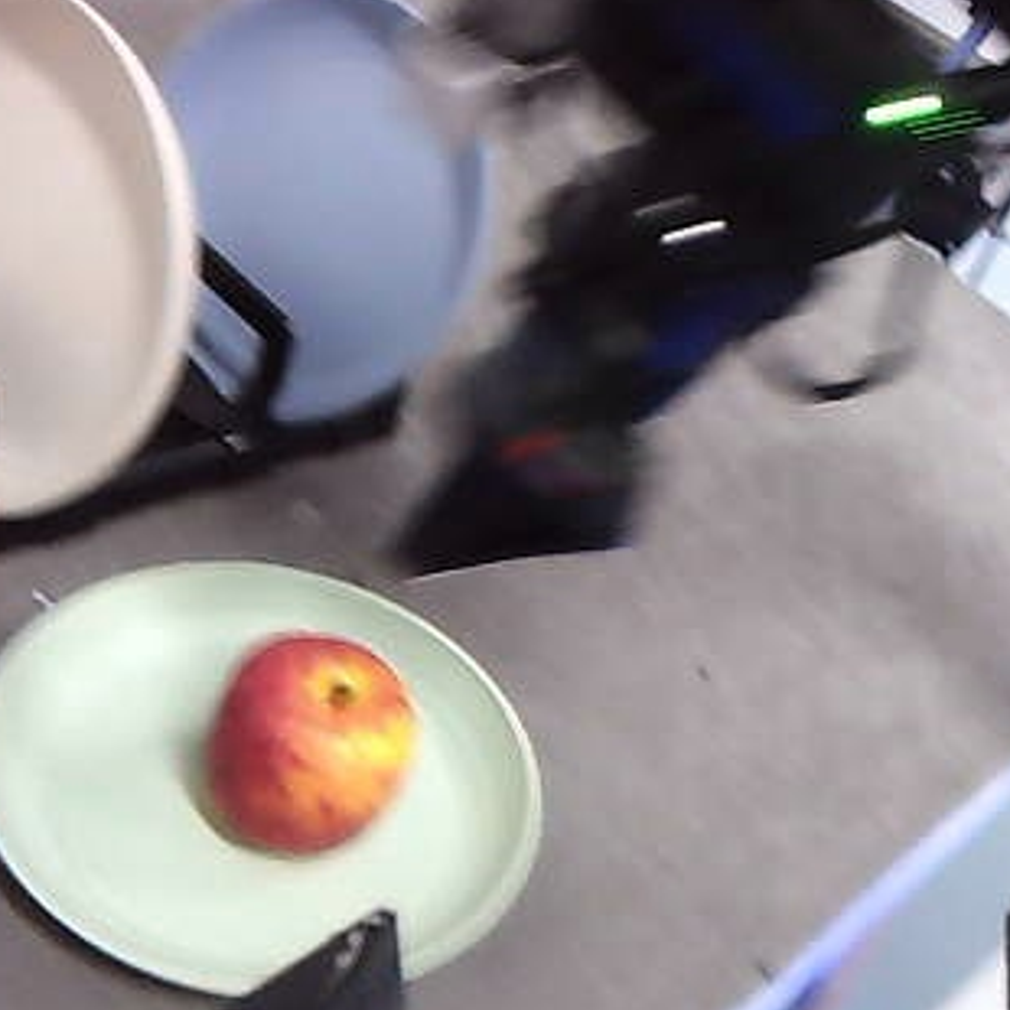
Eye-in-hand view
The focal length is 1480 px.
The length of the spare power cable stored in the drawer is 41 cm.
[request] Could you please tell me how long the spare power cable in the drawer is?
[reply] The spare power cable is 41 cm long.
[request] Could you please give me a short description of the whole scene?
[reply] A red and yellow fruit sits on a pale green plate on a greyish surface, with a cream plate and a blue plate standing upright in a black rack behind it. A dark, blurry robotic-looking device with a glowing green light reaches in from the upper right. The tip of a dark gripper finger shows at the bottom edge.
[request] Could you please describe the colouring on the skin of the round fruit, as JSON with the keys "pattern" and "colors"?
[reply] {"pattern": "mottled, blending patches", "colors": ["red", "orange", "yellow"]}
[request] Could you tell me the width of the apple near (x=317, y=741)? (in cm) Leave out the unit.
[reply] 6.9
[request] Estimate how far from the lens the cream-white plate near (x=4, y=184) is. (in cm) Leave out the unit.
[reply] 59.1
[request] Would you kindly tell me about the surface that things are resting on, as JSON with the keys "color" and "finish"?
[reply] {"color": "greyish beige", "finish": "plain and mostly uniform"}
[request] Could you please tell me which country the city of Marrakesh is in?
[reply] It is in Morocco.
